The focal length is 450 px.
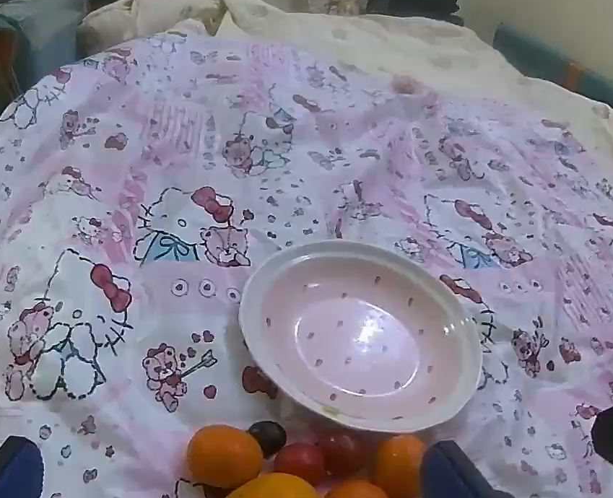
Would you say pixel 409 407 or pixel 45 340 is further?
pixel 409 407

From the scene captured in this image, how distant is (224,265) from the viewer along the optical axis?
1.248ft

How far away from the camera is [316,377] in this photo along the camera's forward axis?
0.32 m

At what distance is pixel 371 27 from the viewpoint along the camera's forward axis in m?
1.30

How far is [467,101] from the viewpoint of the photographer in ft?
3.19

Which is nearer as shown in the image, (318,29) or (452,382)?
(452,382)

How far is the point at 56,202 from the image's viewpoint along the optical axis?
1.246ft

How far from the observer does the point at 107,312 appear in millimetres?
302

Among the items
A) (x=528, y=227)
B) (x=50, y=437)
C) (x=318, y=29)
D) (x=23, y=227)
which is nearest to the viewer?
(x=50, y=437)

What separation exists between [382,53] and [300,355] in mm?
1079

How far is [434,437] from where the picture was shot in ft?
0.95

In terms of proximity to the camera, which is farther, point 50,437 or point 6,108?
point 6,108

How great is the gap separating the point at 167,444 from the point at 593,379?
39.8 cm

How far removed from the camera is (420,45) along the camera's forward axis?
1.24 meters

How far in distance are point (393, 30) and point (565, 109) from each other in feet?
1.93

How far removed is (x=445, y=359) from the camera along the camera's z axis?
1.149 ft

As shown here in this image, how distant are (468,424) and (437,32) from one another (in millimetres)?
1336

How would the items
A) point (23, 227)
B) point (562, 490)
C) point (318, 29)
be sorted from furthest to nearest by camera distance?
point (318, 29) > point (23, 227) > point (562, 490)

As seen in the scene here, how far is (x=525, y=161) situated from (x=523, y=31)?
3.385 feet

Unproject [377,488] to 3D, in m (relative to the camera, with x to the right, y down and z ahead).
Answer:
(0.047, 0.138, 0.234)

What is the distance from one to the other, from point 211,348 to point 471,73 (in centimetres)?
117.7

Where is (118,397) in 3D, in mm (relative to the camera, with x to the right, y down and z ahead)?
(-117, 92, 250)

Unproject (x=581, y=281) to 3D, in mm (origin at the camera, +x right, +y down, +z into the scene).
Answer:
(337, 25, 466)
